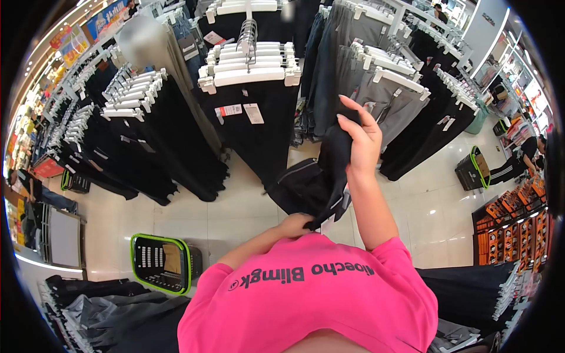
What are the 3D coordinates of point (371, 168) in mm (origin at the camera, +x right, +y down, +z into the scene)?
(136, -8, 260)

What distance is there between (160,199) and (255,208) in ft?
3.171

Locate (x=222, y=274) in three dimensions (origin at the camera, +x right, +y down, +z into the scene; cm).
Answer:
(-12.2, 20.2, 30.6)

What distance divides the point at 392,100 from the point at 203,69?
69.2cm

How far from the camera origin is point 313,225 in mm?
532

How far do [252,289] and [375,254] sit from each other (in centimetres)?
25.4

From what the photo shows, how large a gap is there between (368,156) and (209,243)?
152.5cm

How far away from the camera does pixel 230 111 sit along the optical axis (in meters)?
0.582

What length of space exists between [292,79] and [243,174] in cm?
125.2

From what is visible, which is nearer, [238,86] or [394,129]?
[238,86]

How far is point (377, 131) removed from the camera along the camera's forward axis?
0.817 feet

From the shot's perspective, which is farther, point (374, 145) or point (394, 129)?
point (394, 129)

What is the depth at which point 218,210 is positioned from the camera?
146.0 centimetres

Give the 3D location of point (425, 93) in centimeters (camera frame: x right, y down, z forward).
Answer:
(56.9, -31.9, 50.8)

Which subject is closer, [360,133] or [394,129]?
[360,133]

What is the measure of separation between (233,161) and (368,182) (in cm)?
153.7

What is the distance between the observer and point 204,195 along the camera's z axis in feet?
4.334

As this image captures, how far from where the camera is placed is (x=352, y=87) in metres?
0.639

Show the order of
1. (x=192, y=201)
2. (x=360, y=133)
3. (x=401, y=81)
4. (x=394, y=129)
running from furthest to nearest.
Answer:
(x=192, y=201), (x=394, y=129), (x=401, y=81), (x=360, y=133)

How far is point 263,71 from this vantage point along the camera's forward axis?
0.447 m

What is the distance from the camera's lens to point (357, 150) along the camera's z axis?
248mm

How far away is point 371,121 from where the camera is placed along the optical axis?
247mm

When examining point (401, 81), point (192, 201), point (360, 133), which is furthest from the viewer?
point (192, 201)
